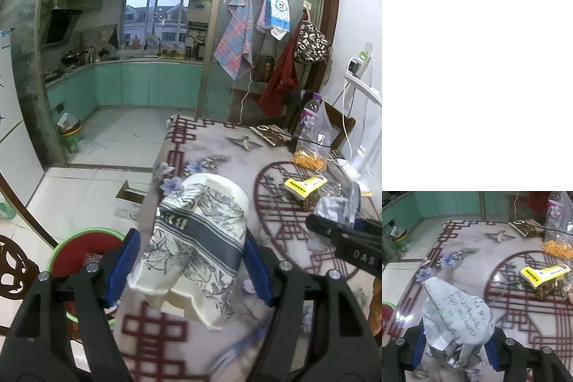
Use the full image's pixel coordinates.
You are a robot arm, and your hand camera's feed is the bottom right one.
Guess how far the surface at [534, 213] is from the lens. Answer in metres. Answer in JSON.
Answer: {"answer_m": 0.889}
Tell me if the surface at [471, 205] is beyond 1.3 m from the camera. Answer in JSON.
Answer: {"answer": true}
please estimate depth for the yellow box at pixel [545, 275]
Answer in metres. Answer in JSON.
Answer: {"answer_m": 0.301}
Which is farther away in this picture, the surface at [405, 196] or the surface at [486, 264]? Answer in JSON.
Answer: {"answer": "surface at [405, 196]"}
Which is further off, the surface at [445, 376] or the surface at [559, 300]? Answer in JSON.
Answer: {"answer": "surface at [559, 300]"}
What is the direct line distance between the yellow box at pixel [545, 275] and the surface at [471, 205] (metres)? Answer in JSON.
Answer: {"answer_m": 2.389}
